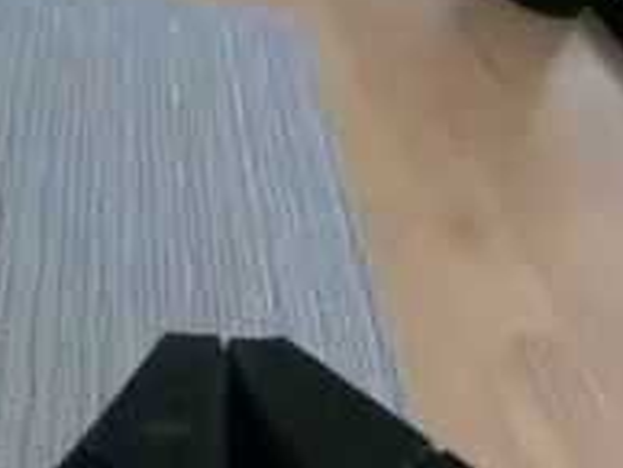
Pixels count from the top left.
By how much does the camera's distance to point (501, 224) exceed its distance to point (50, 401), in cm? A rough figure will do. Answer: Approximately 17 cm.
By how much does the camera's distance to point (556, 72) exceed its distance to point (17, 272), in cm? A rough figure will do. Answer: Approximately 30 cm.
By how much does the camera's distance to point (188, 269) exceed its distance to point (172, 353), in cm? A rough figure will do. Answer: Approximately 26 cm.
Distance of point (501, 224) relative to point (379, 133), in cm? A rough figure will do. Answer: Roughly 7 cm in a straight line.
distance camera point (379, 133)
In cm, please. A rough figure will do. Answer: Depth: 49 cm.
